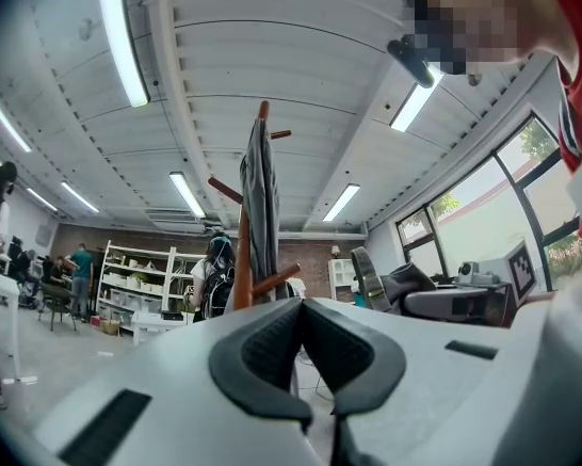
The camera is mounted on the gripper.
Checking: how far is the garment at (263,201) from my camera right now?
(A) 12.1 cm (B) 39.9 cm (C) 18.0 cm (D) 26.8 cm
D
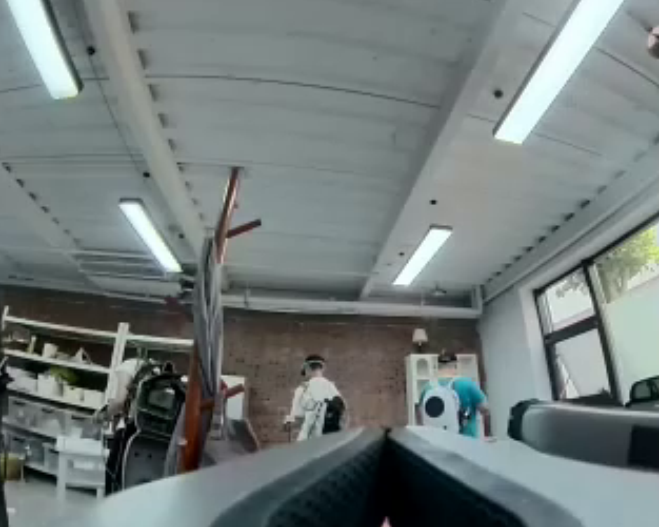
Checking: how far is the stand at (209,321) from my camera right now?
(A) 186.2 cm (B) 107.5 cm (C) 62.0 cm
C
